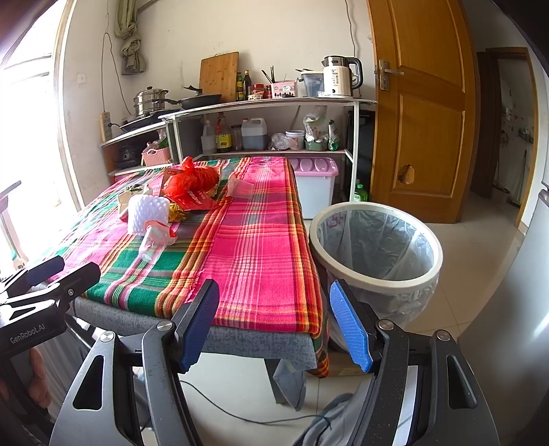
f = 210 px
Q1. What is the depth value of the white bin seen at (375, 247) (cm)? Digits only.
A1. 44.3

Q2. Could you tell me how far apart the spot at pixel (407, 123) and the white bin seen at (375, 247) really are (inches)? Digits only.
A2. 36.2

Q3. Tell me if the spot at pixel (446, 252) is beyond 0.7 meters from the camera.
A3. Yes.

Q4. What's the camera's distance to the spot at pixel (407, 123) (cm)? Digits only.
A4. 88.2

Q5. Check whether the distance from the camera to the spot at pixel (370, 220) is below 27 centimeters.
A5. No.

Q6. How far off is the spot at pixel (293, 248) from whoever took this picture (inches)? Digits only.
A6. 9.4

